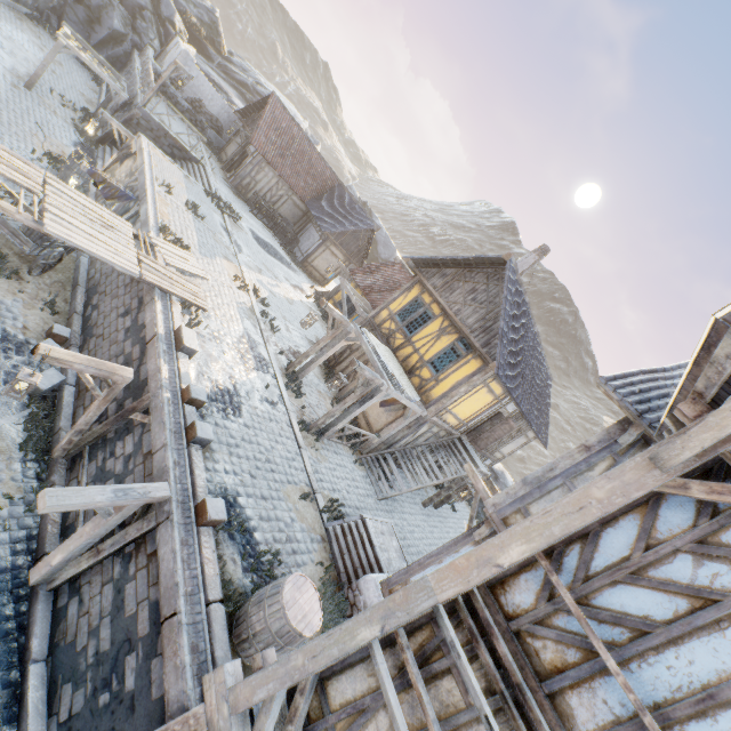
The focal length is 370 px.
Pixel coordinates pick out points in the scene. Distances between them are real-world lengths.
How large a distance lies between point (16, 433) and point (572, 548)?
1083cm

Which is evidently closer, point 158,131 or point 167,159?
point 167,159

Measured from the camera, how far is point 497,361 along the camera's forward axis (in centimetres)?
1227

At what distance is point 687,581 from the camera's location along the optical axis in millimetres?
3324

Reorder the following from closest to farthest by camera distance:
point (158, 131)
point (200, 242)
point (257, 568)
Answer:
1. point (257, 568)
2. point (200, 242)
3. point (158, 131)

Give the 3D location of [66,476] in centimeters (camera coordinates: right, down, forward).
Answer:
(-654, 244, 800)

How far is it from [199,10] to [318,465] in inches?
1762

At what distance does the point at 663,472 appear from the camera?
2.92 metres

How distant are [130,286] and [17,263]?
3493 millimetres

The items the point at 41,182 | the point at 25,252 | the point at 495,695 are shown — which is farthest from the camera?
the point at 25,252

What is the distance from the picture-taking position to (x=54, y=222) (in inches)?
313

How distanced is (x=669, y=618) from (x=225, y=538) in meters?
6.43

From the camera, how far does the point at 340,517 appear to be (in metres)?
9.93

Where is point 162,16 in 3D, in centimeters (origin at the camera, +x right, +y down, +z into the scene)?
(-1595, -2745, 2875)

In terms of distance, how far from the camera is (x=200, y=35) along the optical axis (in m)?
35.1

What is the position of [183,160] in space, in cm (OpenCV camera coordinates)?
(-1099, -1237, 2205)

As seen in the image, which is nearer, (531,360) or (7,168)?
(7,168)

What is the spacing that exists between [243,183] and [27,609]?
24789 millimetres

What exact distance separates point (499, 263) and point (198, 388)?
11.6m

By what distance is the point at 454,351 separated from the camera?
46.9ft

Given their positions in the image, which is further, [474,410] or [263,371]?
[474,410]

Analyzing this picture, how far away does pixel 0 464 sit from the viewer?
7.54 m

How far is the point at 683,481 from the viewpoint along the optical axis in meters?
3.34
